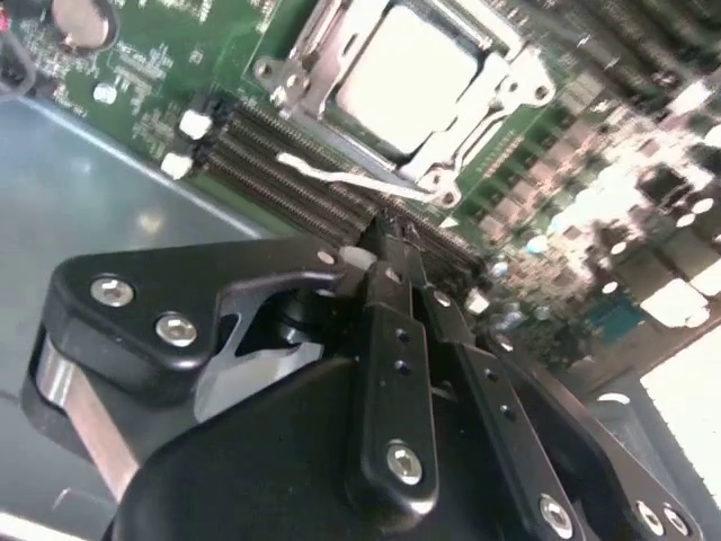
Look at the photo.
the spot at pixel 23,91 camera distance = 16.9 centimeters.
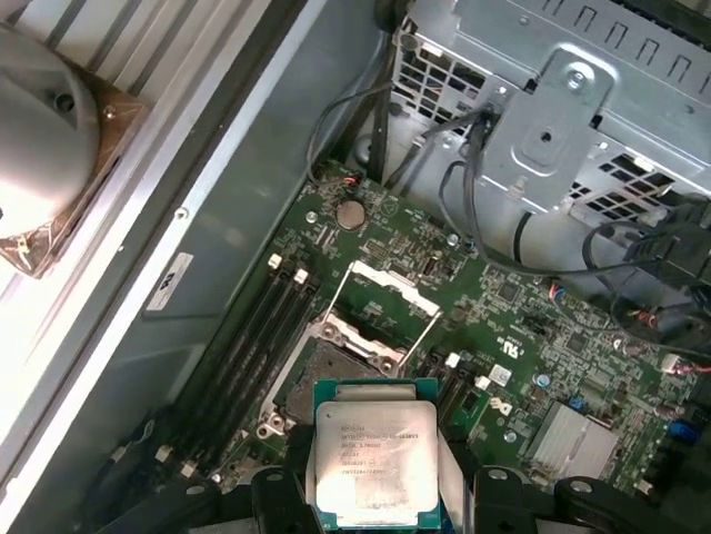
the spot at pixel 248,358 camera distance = 30.7 centimeters.
